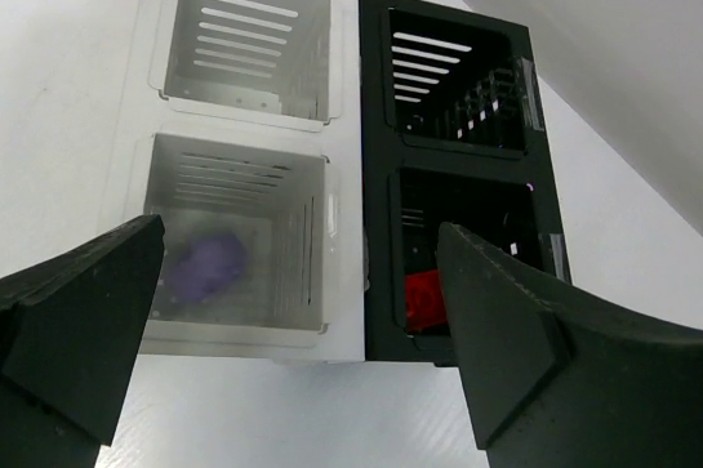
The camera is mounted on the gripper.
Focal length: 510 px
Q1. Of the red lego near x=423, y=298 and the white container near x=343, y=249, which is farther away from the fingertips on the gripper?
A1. the red lego

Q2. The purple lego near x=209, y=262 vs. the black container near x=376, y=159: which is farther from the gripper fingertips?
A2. the purple lego

